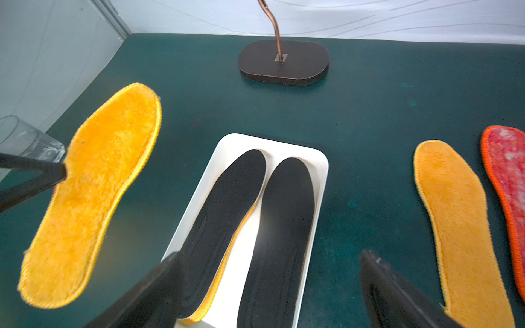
1. Tool tip moves 10 centimetres along its heading. Still short of the orange-yellow insole seen at (x=113, y=140) afterwards?
yes
2. Give the horizontal offset in the image from the fingertips to the orange-yellow insole seen at (x=113, y=140). In cm, please.
left 18.6
3. For alignment with the orange-yellow insole seen at (x=113, y=140), how much vertical motion in the tool frame does the gripper need, in cm?
up 1.1
